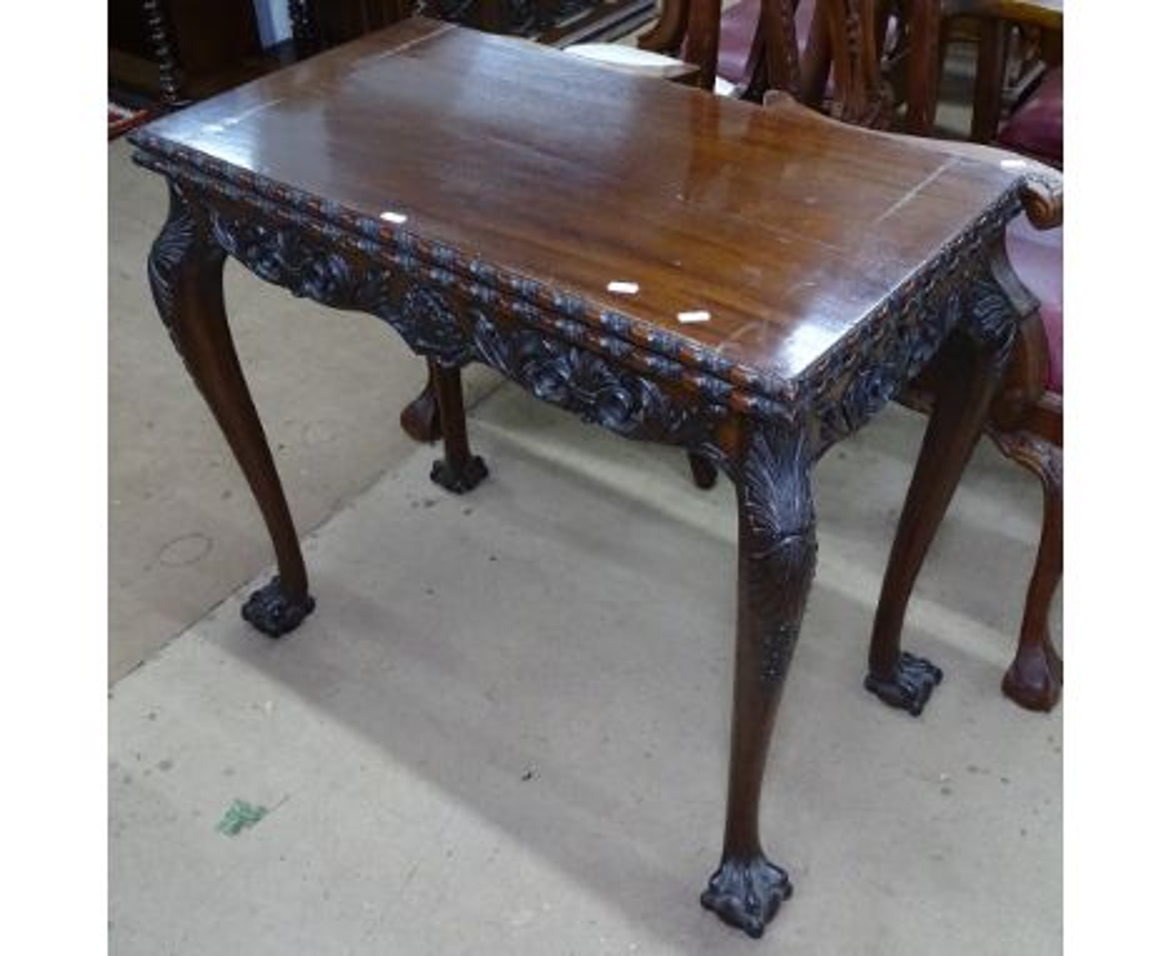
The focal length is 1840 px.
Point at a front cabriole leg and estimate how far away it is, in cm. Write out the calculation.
Location: (761, 656)
Opposite edges: (741, 927), (781, 426)
Apparent size = √((781 - 741)² + (927 - 426)²) = 503 px
Real size ≈ 52.8 cm
Depth = focal length · real size / apparent size = 1840 · 52.8 / 503 = 193.1 cm
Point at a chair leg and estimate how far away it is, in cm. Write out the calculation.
Location: (1042, 586)
Opposite edges: (1037, 709), (1042, 441)
Apparent size = √((1042 - 1037)² + (709 - 441)²) = 268 px
Real size ≈ 36.7 cm
Depth = focal length · real size / apparent size = 1840 · 36.7 / 268 = 252.0 cm
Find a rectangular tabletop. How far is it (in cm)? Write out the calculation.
Location: (601, 183)
Opposite edges: (158, 123), (932, 259)
Apparent size = √((932 - 158)² + (259 - 123)²) = 786 px
Real size ≈ 88.5 cm
Depth = focal length · real size / apparent size = 1840 · 88.5 / 786 = 207.2 cm
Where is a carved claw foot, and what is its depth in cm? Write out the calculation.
Location: (746, 892)
Opposite edges: (701, 902), (791, 884)
Apparent size = √((791 - 701)² + (902 - 884)²) = 92 px
Real size ≈ 11.3 cm
Depth = focal length · real size / apparent size = 1840 · 11.3 / 92 = 226.0 cm
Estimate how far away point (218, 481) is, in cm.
301.2
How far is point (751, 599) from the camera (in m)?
1.934
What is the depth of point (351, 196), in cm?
204.4
